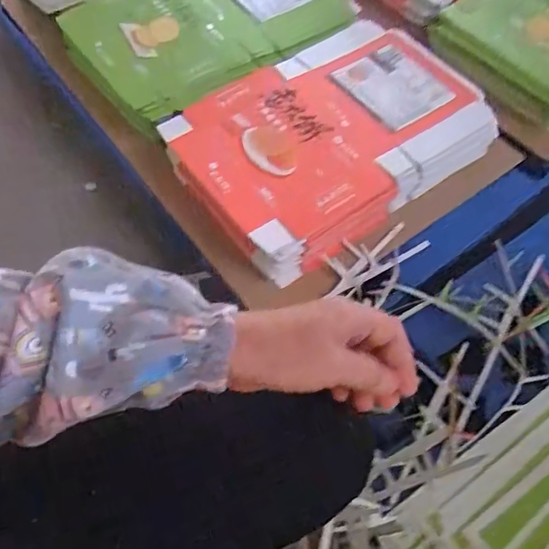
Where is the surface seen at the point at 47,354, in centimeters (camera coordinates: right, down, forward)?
(-12.8, 4.5, 29.5)

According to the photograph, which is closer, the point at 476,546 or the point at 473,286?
the point at 476,546

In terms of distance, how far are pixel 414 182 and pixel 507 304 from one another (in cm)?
22.2

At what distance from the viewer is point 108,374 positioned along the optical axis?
288mm

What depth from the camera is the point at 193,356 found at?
294 mm

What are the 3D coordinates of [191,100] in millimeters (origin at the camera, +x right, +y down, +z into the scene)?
(-134, -281, 841)

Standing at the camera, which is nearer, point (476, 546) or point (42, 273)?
point (42, 273)

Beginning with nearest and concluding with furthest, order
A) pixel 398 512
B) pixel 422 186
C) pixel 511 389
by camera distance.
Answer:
pixel 398 512 < pixel 511 389 < pixel 422 186

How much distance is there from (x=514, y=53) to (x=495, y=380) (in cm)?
60.4

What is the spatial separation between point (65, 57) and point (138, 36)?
0.636 feet

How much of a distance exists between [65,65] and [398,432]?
90.3 centimetres

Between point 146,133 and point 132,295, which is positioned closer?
point 132,295

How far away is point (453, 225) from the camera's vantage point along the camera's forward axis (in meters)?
0.812

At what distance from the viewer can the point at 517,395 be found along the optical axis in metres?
0.678

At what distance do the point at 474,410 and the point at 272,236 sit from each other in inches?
13.78

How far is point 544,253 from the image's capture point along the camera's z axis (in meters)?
0.798

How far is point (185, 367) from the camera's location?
0.974ft

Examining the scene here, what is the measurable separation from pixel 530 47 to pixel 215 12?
1.847ft

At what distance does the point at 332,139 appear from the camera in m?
0.768

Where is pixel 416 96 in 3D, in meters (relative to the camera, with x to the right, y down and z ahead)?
(0.227, -0.284, 0.835)

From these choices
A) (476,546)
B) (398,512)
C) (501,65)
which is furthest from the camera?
(501,65)

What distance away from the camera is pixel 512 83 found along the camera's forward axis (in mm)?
928

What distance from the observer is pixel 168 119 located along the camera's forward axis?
81.0 cm
